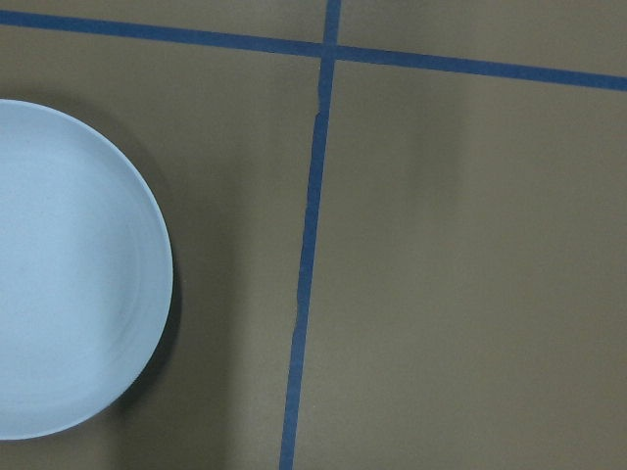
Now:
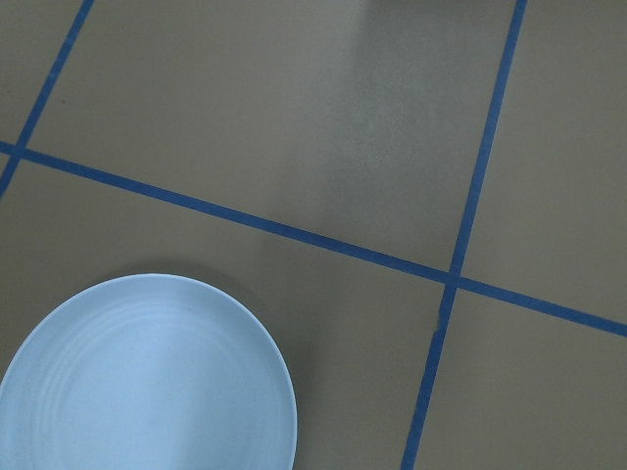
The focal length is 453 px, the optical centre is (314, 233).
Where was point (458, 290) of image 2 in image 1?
[337, 61]
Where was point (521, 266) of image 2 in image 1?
[406, 21]
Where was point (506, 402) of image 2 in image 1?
[403, 176]
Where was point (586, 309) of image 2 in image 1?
[483, 58]
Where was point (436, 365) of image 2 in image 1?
[323, 151]
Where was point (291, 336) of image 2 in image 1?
[159, 149]
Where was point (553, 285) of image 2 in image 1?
[443, 37]
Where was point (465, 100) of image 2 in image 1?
out of view
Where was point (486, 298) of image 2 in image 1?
[369, 66]
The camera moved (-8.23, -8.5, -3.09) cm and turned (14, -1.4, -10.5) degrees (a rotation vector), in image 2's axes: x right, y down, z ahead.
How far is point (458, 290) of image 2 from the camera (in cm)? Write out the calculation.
Match in image 1: (337, 61)
Lens distortion: small
With the camera's turn undone = (337, 61) rotated by (-14, 1.4, 10.5) degrees = (366, 186)
Parallax in y = 186 − 290 = -104 px
Pixels from centre = 186 − 233 = -47 px
Depth = (focal length × move down − pixels from centre × move ahead) / parallax = (453 × (-8.5) − (-47) × (-3.09)) / (-104) = (-3850.5 − 145.23) / (-104) = -3995.73 / (-104) = 38.4 cm
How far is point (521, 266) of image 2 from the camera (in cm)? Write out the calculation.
Match in image 1: (406, 21)
Lens distortion: small
With the camera's turn undone = (406, 21) rotated by (-14, 1.4, 10.5) degrees = (435, 162)
Parallax in y = 162 − 266 = -104 px
Pixels from centre = 162 − 233 = -71 px
Depth = (focal length × move down − pixels from centre × move ahead) / parallax = (453 × (-8.5) − (-71) × (-3.09)) / (-104) = (-3850.5 − 219.39) / (-104) = -4069.89 / (-104) = 39.1 cm
